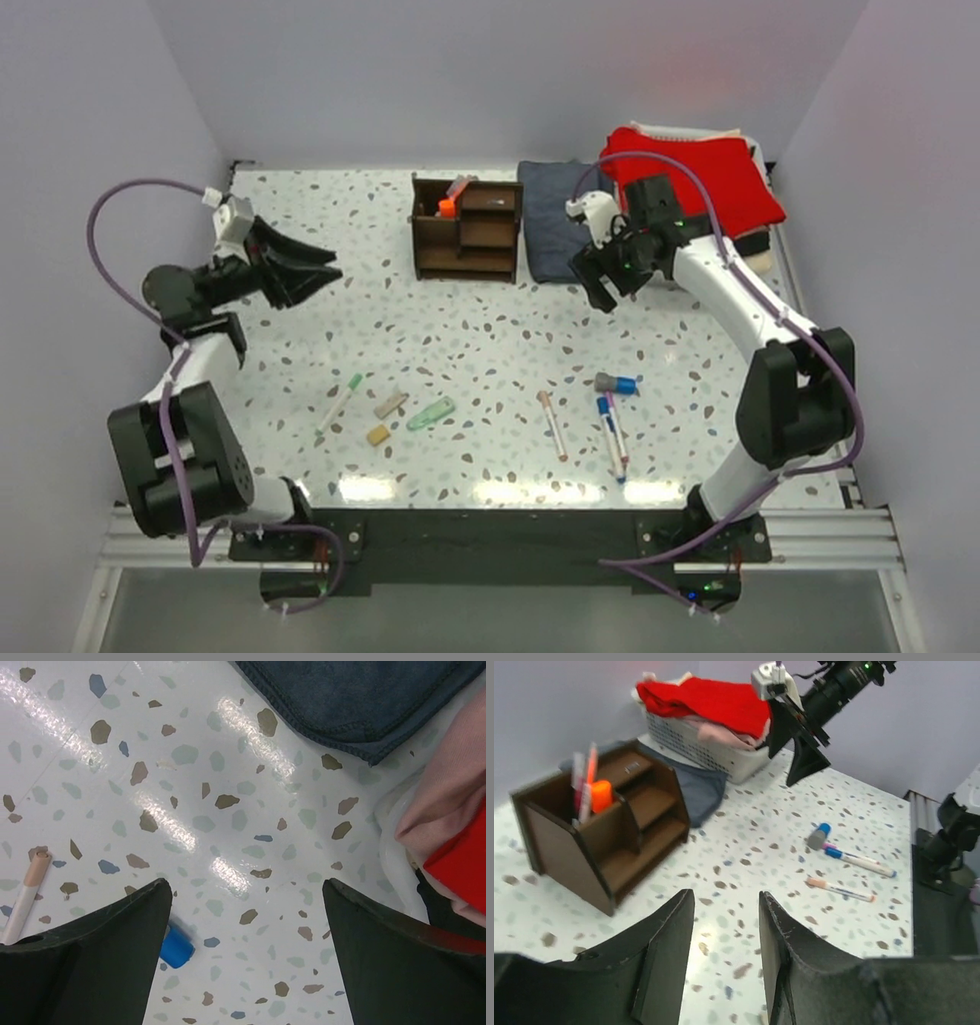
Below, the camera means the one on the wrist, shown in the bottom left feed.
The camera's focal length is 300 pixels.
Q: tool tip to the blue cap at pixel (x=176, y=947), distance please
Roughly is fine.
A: 15cm, roughly.
